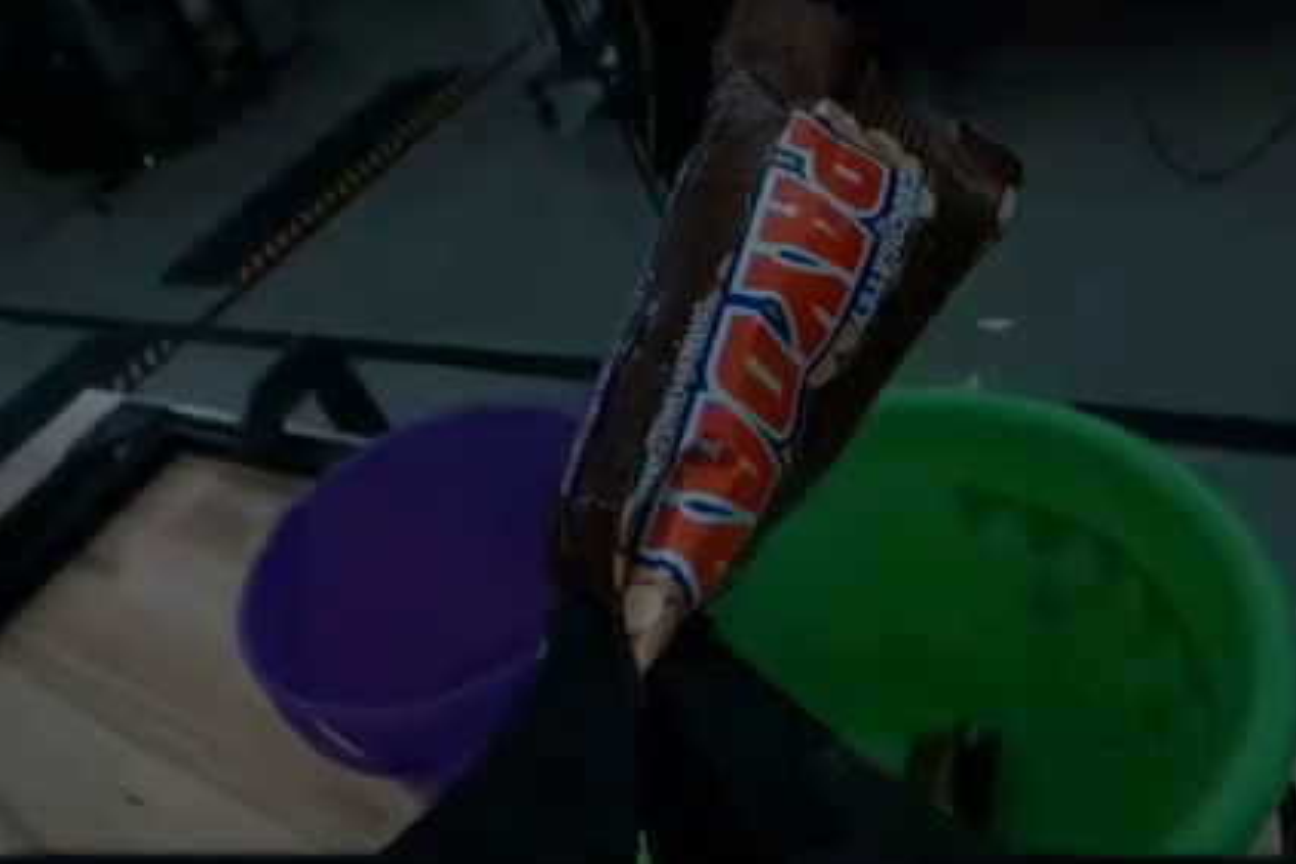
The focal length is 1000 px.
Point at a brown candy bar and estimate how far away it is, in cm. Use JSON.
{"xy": [837, 212], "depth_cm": 10.4}
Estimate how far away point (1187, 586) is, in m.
0.231
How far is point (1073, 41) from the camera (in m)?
2.370
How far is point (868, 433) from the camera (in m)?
0.292
